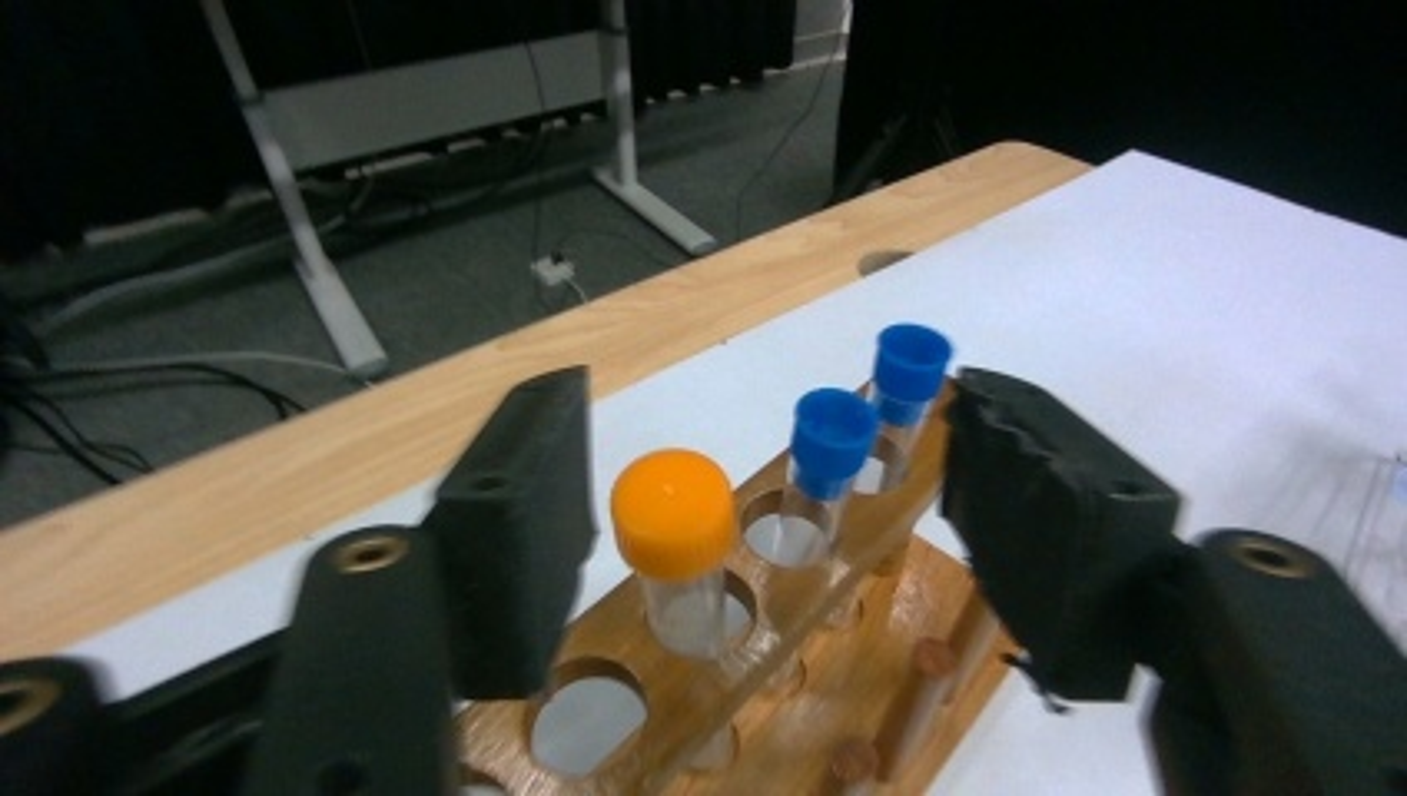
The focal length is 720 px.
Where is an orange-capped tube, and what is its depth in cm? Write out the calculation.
Position in the image: (671, 492)
Edges: (629, 563), (734, 547)
Apparent span = √((734 − 629)² + (563 − 547)²) = 106 px
True span ≈ 1.8 cm
Depth = focal length × true span ÷ apparent span = 720 × 1.8 ÷ 106 = 12.2 cm
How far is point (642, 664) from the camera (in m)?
0.139
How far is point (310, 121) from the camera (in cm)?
137.9
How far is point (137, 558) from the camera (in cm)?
28.2
